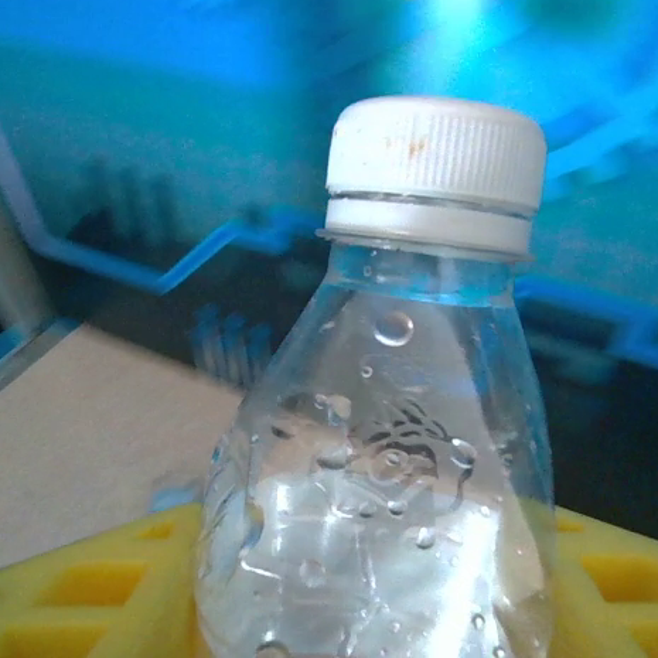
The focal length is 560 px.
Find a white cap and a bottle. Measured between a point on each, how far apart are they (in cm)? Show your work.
White cap: pixel (476, 154), depth ~ 8.2 cm
Bottle: pixel (378, 501), depth ~ 7.9 cm
Offset across the image ~ 5.3 cm
Depth offset = 8.2 - 7.9 = 0.3 cm
Straight-line distance = sqrt(offset across the image**2 + depth offset**2) = sqrt(5.3**2 + 0.3**2) = 5.3 cm
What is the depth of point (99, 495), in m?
0.616
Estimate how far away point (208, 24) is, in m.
0.423
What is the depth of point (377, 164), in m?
0.079
